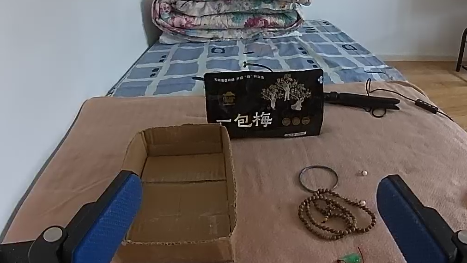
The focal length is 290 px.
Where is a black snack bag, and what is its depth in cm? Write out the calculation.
Position in the image: (254, 103)
Endpoints: (206, 105), (322, 102)
Size in pixels = sqrt((322 - 206)^2 + (105 - 102)^2) = 116 px
Real size: about 23.4 cm
Depth = focal length * real size / size in pixels = 290 * 23.4 / 116 = 58.5 cm
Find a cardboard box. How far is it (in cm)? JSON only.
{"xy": [184, 220], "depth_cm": 38.2}
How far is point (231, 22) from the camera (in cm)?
130.0
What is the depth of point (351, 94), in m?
0.702
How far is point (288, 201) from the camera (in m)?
0.426
